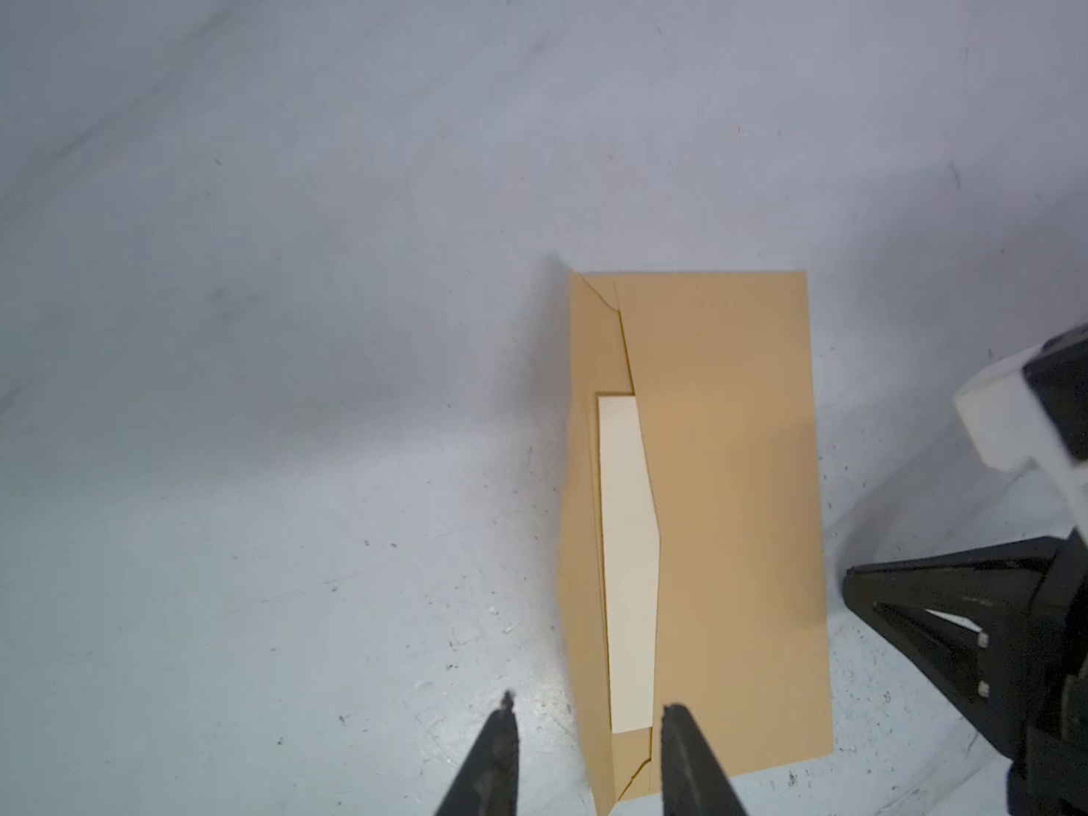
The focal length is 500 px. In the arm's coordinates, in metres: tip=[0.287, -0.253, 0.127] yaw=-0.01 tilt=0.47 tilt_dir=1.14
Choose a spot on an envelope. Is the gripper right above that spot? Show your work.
Envelope: pixel (698, 343)
Spot straight below the gripper: (511, 561)
Gap right in the image ≈ 0.082 m
Gap up in the image ≈ 0.085 m
Image right, in the arm's axes = (cos(yaw), sin(yaw)) = (cos(-0.01), sin(-0.01)) = (1.000, -0.010)
Image up, in the arm's axes = (-sin(yaw), cos(yaw)) = (0.010, 1.000)
Move = gap right × image right + gap up × image up = 0.082 × (1.000, -0.010) + 0.085 × (0.010, 1.000) = (0.083, 0.084) m
Goal = tip + move = (0.287, -0.253) + (0.083, 0.084) = (0.370, -0.169) m
Distance to move = √(0.083² + 0.084²) = 0.118 m
Lined up (within 0.02 m)? 0.118 ≥ 0.02, so no
